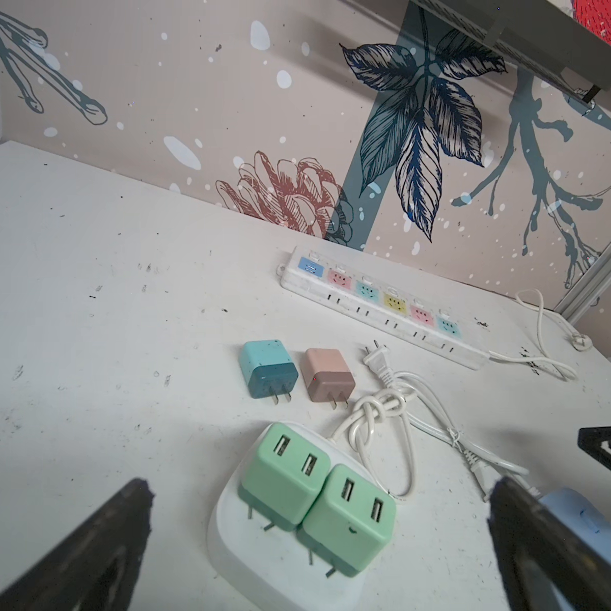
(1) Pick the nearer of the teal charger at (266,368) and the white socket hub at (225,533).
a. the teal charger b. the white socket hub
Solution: b
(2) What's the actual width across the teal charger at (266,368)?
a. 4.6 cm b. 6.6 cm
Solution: a
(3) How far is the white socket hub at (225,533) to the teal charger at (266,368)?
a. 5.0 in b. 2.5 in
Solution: a
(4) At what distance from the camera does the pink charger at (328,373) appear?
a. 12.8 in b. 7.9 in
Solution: a
